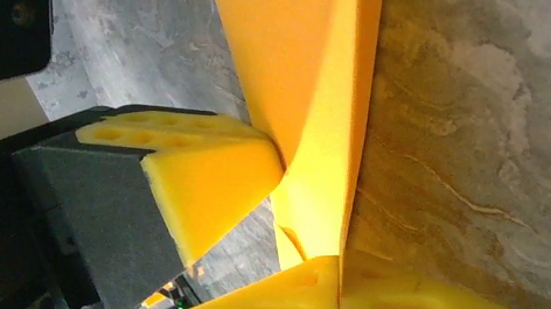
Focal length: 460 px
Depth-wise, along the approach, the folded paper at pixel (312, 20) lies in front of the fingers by 2.9 cm.
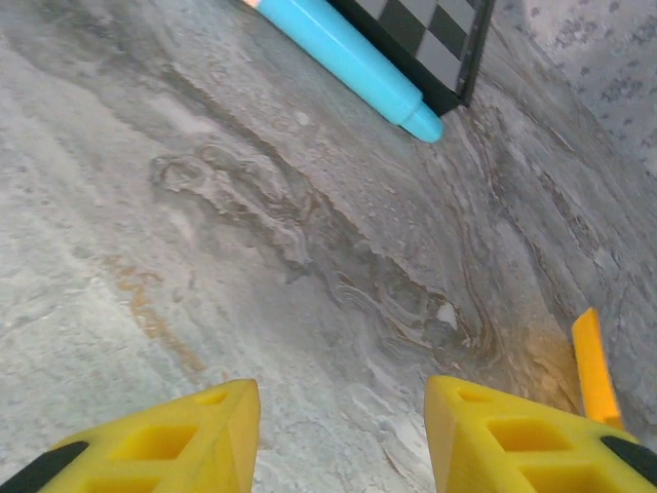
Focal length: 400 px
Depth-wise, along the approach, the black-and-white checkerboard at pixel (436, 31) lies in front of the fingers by 30.2 cm.
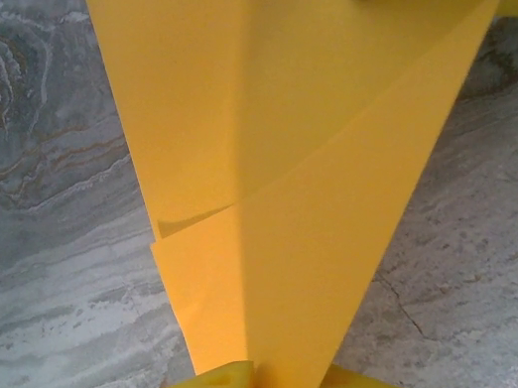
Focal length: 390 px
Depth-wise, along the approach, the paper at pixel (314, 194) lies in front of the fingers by 1.9 cm.
